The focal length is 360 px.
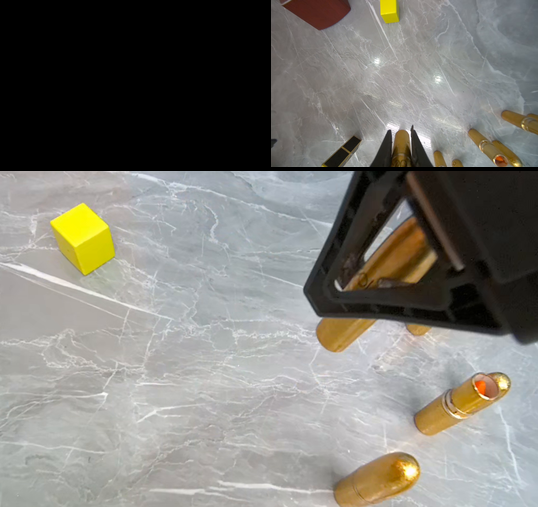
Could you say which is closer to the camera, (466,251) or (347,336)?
(466,251)

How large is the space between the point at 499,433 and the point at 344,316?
191mm

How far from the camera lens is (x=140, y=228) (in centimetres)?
30.1

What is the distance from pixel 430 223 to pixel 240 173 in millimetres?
284

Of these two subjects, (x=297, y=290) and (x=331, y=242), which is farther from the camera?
(x=297, y=290)

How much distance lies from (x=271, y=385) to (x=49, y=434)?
0.144 metres

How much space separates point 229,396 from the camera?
24.3 centimetres

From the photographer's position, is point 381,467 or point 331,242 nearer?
point 331,242

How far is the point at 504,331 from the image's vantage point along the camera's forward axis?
11.1 centimetres

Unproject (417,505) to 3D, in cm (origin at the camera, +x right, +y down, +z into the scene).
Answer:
(9.4, 10.1, 23.2)

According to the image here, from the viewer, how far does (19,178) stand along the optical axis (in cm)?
30.3

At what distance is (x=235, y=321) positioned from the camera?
273mm

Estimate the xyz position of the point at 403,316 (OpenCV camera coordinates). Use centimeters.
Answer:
(4.9, -0.7, 13.9)

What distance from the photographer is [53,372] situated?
0.741 feet

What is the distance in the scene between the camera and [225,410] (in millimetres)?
237

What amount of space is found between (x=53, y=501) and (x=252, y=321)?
0.170 meters

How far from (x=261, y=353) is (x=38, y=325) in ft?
0.515

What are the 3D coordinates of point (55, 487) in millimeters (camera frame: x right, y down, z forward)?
(-123, 80, 193)

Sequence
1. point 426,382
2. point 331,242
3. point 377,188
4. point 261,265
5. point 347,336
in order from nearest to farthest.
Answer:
1. point 377,188
2. point 331,242
3. point 347,336
4. point 426,382
5. point 261,265

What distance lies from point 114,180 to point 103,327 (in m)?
0.147

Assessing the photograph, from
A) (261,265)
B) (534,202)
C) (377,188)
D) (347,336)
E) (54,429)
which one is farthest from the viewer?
(261,265)

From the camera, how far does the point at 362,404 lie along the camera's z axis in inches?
10.26

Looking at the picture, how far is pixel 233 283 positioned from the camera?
291 mm
